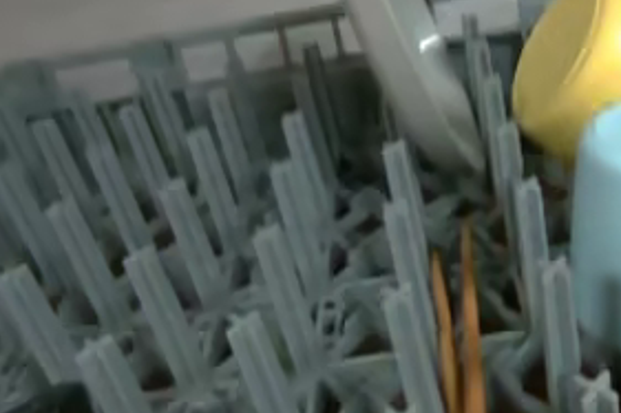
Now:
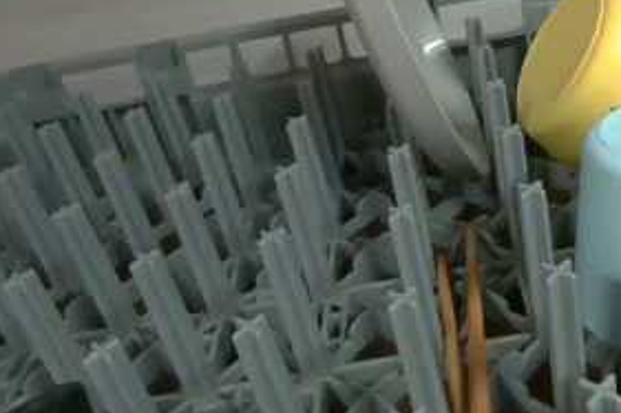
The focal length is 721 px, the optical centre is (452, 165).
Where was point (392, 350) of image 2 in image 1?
[386, 346]
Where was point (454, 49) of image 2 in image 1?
[450, 45]
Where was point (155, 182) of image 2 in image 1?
[149, 178]
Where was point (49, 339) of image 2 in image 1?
[42, 335]
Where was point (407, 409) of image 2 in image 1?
[401, 406]
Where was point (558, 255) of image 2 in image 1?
[553, 251]
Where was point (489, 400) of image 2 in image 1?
[483, 397]
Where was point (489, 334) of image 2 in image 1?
[484, 331]
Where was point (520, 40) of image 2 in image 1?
[516, 37]
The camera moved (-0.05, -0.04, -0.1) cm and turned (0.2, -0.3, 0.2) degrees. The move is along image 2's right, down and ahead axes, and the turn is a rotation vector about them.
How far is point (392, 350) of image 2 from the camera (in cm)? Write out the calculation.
Match in image 1: (386, 346)
Lens distortion: small
Without the rotation = (386, 346) rotated by (-0.2, 0.3, -0.2) degrees = (390, 349)
Shift in x = 390 - 392 = -2 px, too small to triangulate
Estimated depth ≈ 33.5 cm
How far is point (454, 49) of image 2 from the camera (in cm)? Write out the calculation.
Match in image 1: (450, 45)
Lens distortion: small
Without the rotation = (450, 45) rotated by (-0.2, 0.3, -0.2) degrees = (453, 48)
Shift in x = 453 - 454 = -1 px, too small to triangulate
Estimated depth ≈ 53.6 cm
